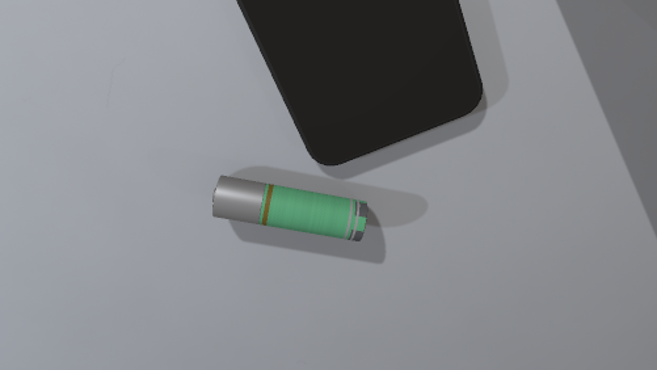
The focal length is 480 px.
Input: What distance is there between the battery @ [289, 209] and the point at [196, 207]? A rough figure will do.
Output: Around 48mm.
Input: What distance is there between the point at [38, 248] and the point at [407, 242]? A rough figure will do.
Output: Around 174mm.
Input: What distance is there between the point at [502, 179] and the point at [340, 206]? A rough figure will do.
Output: Around 76mm.
Input: What distance is there between the point at [481, 64] and the point at [165, 295]? A rough figure will do.
Output: Around 184mm.
Input: Camera distance of the battery @ [289, 209]? A rough figure will do.
Output: The depth is 205mm.
Input: I'd like the distance from the camera to the point at [340, 206]. A rough figure will do.
Output: Estimated at 208mm.
Input: Which of the two, the point at [38, 248] or the point at [481, 64], is further from the camera?
Output: The point at [38, 248] lies farther out.
